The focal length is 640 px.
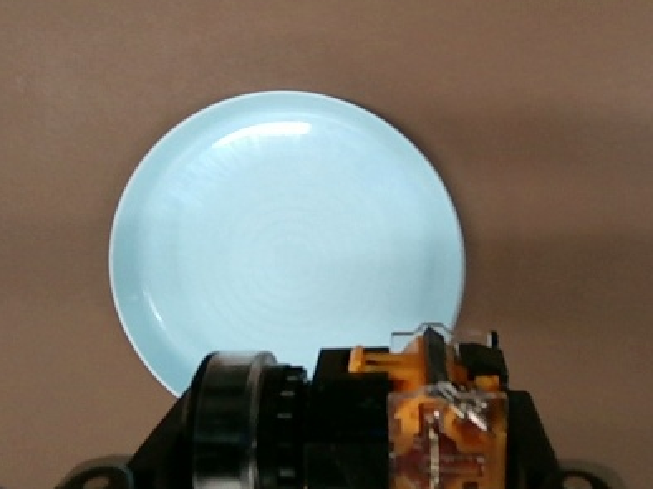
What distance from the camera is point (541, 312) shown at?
0.356 meters

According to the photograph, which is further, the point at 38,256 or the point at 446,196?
the point at 38,256

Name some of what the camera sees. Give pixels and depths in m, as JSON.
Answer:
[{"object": "plate", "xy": [274, 236], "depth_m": 0.353}, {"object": "orange switch", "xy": [431, 446], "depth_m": 0.131}]

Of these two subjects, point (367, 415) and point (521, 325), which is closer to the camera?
point (367, 415)

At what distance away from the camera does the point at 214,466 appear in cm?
13.4

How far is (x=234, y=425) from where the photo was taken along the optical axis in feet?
0.443

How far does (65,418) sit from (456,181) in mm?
259

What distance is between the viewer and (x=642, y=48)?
321mm

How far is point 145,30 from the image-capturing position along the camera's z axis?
1.118 feet

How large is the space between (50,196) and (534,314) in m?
0.274

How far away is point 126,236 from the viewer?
350 millimetres

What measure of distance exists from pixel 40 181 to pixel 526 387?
0.960ft

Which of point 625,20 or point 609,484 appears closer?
point 609,484

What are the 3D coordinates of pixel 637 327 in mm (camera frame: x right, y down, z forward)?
(177, 48, 353)

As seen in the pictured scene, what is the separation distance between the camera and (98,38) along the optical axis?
344 mm

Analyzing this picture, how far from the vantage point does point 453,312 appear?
342mm

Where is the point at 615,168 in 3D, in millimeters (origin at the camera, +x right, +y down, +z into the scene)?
(158, -41, 335)

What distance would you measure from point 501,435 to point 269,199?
0.778 feet
